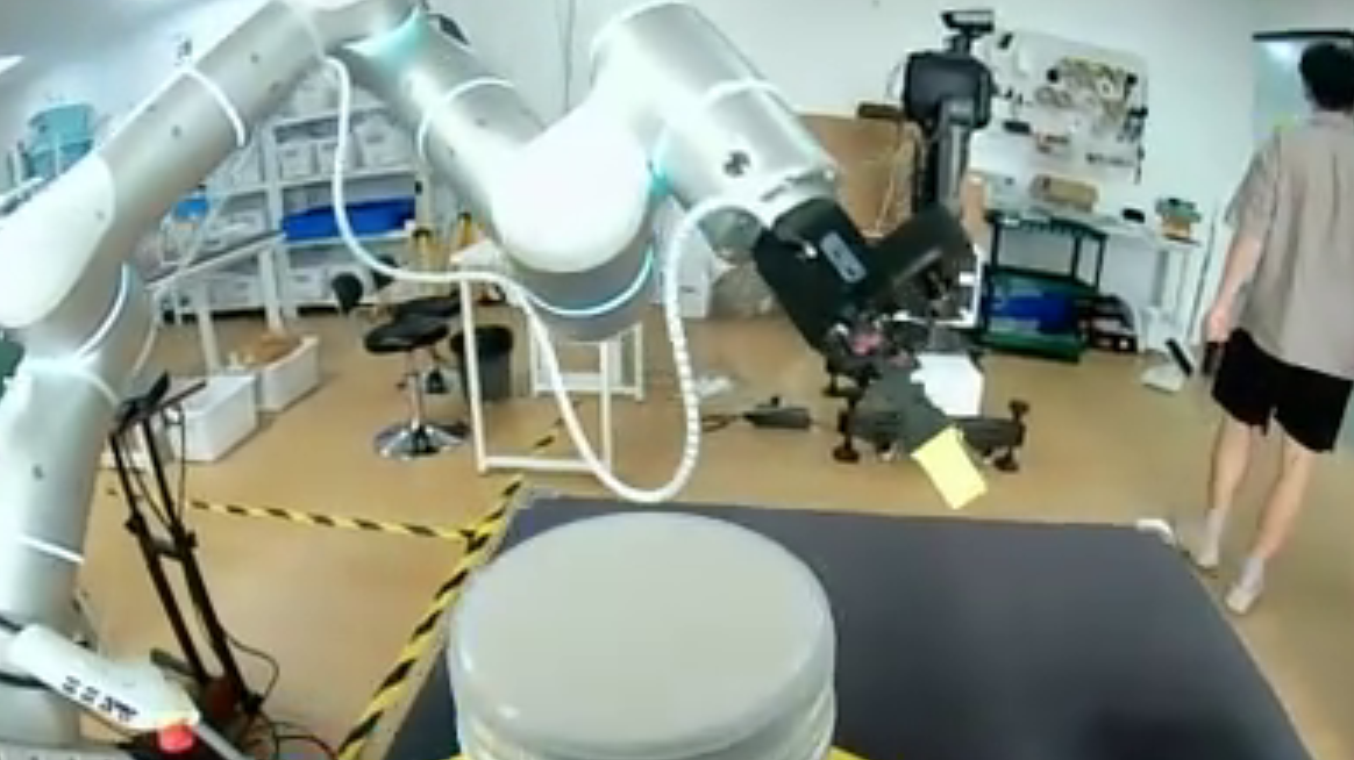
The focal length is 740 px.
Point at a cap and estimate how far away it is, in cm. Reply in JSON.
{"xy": [640, 657], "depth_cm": 7.5}
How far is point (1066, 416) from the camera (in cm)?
294.4
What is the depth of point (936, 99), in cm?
211.5
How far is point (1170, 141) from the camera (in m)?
3.564
